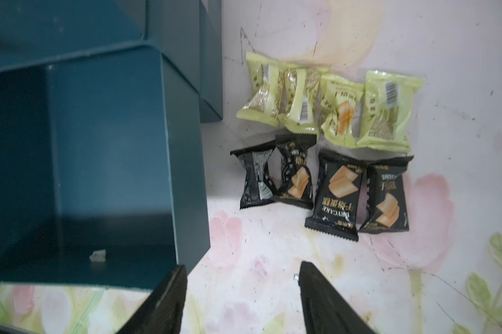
In the camera's image, would moving the green cookie packet @ column 389, row 89 straight to the right head it toward the black foil cookie packet @ column 259, row 187?
no
To find the black foil cookie packet @ column 259, row 187 in the image after spotting the green cookie packet @ column 389, row 89, should I look right or left?
left
Which side of the photo, bottom or top, should a crop start from so that the black foil cookie packet @ column 259, row 187 disappears before the green cookie packet @ column 389, row 89?
bottom
Which is safer from a crop that removes the top part of the photo, the black foil cookie packet @ column 259, row 187 or the green cookie packet @ column 389, row 89?
the black foil cookie packet
